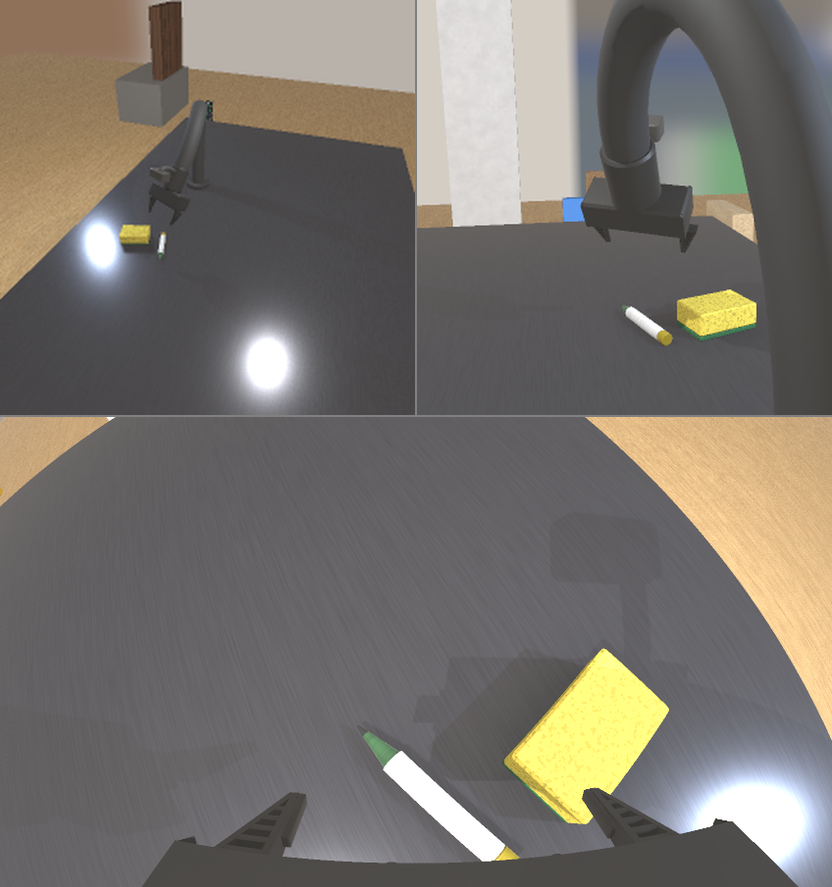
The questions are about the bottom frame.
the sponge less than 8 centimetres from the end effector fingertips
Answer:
No
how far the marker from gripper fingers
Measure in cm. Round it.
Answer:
Around 10 centimetres
